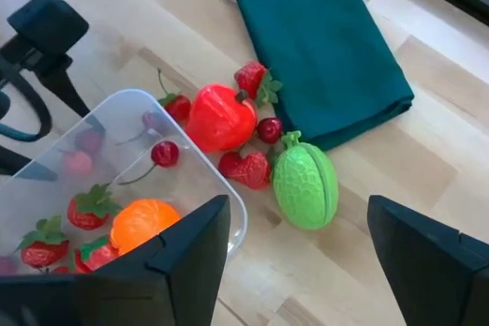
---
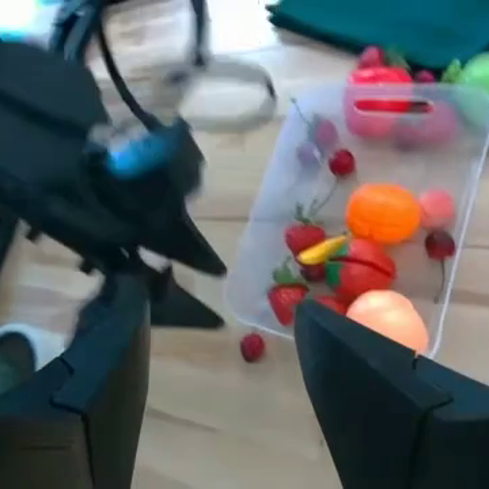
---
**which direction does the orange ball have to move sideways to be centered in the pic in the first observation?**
Right

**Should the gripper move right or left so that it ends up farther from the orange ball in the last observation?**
Left

